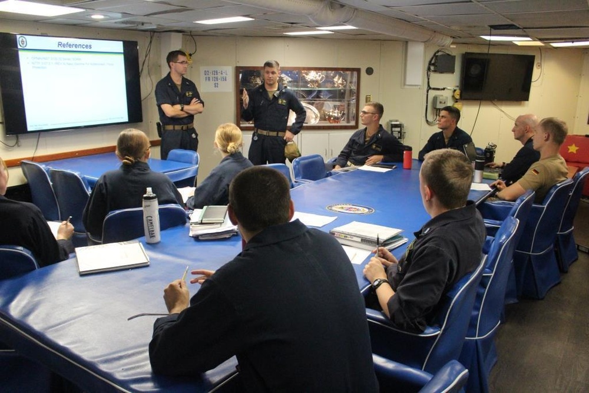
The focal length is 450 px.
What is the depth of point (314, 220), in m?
2.71
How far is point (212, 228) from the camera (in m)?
2.34
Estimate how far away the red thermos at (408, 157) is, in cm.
462.1
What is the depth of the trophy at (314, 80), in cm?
679.7
